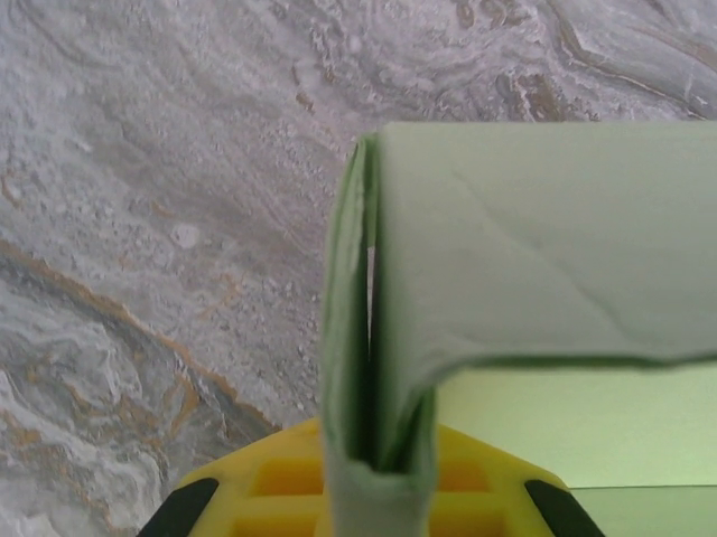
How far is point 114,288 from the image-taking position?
0.526 ft

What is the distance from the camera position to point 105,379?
0.497 ft

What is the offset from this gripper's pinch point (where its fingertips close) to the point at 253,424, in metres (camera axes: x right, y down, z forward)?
(-0.042, 0.022, 0.067)

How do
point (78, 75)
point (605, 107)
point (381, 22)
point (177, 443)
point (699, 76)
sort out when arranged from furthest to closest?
point (699, 76) → point (605, 107) → point (381, 22) → point (78, 75) → point (177, 443)

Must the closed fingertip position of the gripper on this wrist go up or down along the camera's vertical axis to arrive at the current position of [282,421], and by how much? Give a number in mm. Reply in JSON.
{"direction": "down", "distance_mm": 22}

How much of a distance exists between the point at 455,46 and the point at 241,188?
14.3 centimetres

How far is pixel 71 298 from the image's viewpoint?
15.6 cm

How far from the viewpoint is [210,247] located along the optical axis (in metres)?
0.173

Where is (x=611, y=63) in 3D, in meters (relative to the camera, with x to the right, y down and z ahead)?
(0.152, -0.126, 0.267)

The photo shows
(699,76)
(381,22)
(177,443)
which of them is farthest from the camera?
(699,76)

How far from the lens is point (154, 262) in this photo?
0.546 ft

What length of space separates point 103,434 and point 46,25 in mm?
166

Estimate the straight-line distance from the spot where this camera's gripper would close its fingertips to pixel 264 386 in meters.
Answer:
0.082

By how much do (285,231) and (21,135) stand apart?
10.5 centimetres

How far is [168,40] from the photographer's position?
0.193 metres

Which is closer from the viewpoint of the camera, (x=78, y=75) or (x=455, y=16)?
(x=78, y=75)

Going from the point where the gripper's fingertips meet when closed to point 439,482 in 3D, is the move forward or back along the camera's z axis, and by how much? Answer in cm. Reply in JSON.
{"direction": "back", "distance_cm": 2.3}

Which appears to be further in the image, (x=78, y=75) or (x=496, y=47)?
(x=496, y=47)

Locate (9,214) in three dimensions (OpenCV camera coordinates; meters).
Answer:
(-0.129, -0.020, 0.158)

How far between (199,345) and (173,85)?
0.369 feet

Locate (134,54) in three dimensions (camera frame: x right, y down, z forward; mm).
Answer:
(-98, -93, 187)

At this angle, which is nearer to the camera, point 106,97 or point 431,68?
point 106,97

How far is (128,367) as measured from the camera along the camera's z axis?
0.507ft

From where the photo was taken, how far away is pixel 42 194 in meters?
0.162

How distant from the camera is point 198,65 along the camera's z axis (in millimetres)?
194

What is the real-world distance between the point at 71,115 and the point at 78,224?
1.83 inches
